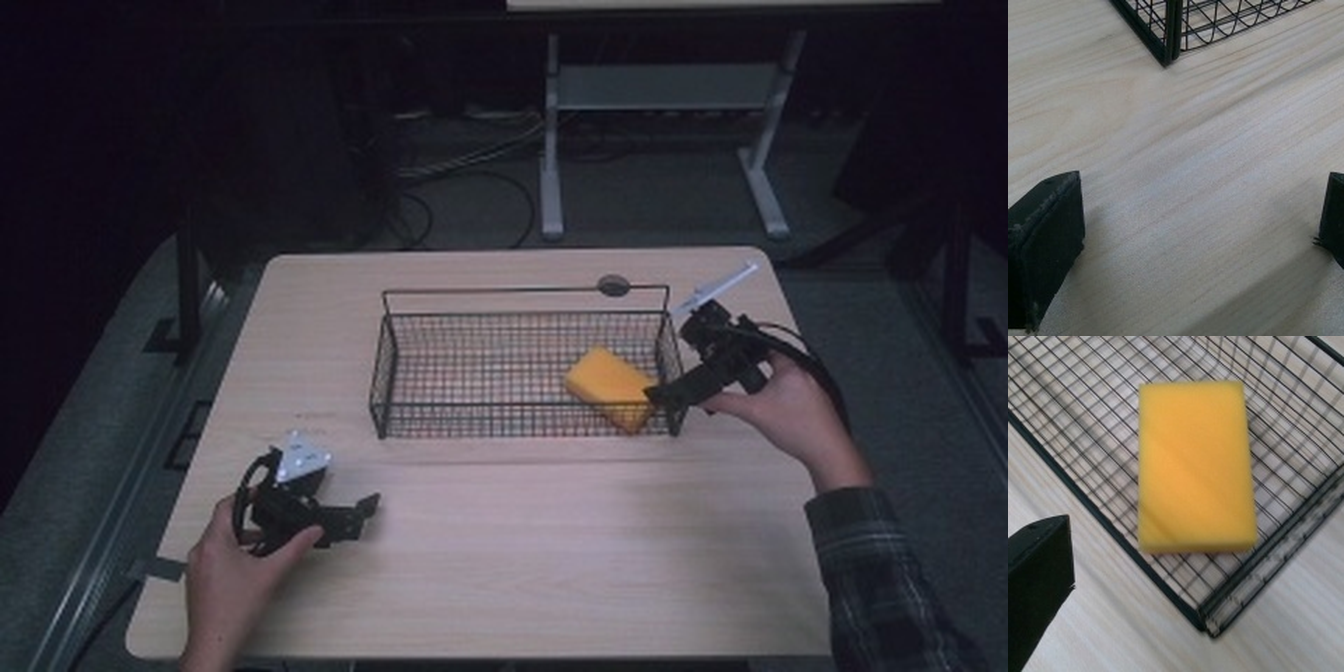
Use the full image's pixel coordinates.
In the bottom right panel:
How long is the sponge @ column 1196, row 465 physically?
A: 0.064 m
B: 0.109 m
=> B
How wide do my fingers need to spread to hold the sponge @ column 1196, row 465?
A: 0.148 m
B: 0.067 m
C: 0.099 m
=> B
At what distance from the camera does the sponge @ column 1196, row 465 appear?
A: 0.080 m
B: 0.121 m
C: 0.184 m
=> C
